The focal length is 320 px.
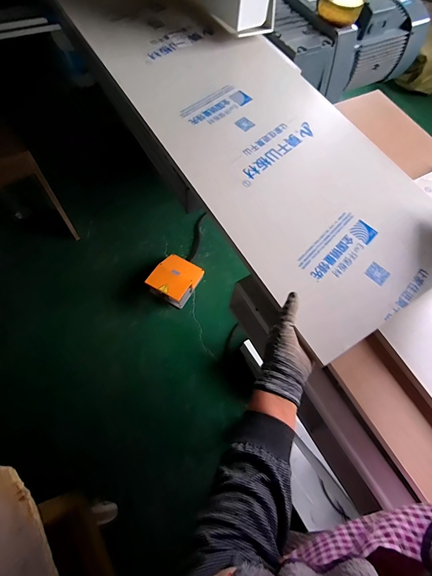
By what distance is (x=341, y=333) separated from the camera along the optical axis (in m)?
0.478

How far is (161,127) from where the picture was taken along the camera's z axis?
2.067 feet

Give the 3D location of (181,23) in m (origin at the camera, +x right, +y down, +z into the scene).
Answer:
(-0.085, -0.660, 0.787)

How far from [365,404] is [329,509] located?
89.4cm

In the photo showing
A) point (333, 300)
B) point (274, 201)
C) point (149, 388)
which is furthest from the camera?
point (149, 388)

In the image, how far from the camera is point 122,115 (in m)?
0.804

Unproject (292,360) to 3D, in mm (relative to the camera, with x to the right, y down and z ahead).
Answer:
(106, 100, 444)

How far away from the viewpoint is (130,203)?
164.4 centimetres

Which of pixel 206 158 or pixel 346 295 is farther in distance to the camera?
pixel 206 158

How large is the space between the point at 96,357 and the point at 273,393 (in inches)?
44.38

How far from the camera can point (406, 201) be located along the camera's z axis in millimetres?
591

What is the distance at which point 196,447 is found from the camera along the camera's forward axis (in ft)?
4.108

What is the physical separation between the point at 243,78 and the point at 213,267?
90.8 centimetres

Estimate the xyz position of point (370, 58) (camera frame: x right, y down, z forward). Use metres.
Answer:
(0.497, -0.737, 0.990)

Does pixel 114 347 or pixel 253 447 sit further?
pixel 114 347

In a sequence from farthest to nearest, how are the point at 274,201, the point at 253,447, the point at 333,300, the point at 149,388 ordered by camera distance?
1. the point at 149,388
2. the point at 274,201
3. the point at 333,300
4. the point at 253,447

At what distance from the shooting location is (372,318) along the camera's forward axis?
1.621 feet

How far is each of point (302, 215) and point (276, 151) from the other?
15.6 centimetres

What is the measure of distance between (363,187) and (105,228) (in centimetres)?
126.0

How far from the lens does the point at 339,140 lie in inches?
25.65

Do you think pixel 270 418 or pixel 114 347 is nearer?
pixel 270 418

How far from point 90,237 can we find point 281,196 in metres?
1.173

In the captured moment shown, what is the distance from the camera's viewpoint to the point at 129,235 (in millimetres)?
1582
